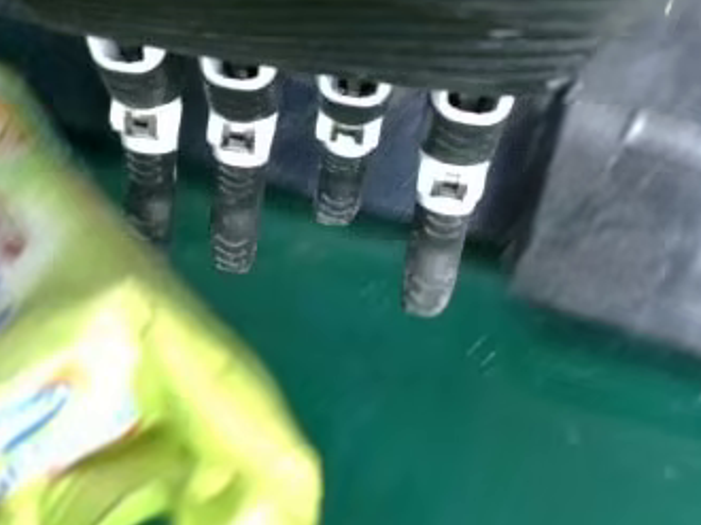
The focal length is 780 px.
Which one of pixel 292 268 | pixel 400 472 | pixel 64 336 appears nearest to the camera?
pixel 64 336

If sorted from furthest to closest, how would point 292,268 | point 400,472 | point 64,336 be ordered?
1. point 292,268
2. point 400,472
3. point 64,336

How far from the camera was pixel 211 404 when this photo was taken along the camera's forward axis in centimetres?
10.5

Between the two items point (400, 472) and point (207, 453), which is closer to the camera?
point (207, 453)

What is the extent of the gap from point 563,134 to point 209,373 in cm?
12.3

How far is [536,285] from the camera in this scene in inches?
8.36

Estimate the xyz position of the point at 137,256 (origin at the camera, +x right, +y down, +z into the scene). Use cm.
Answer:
(-3.3, -0.1, 11.9)

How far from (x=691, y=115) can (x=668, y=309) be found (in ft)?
0.178

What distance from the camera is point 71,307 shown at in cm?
10.2

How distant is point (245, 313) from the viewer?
0.669 feet

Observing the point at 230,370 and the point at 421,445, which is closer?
the point at 230,370

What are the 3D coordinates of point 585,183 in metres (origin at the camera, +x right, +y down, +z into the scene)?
(0.061, -0.020, 0.197)

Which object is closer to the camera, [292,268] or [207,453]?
[207,453]

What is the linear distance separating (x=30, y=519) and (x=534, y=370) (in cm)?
14.3

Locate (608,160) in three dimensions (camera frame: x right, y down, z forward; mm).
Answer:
(66, -26, 192)

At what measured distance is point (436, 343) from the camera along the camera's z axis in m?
0.209

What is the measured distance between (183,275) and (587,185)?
111 mm

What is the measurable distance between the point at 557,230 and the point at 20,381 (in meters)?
0.148

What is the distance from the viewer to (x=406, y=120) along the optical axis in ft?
0.760

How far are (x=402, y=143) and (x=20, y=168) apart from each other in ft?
0.425

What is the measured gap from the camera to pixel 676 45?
175mm

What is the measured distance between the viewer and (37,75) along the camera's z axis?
256mm

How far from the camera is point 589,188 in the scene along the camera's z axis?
0.645 ft
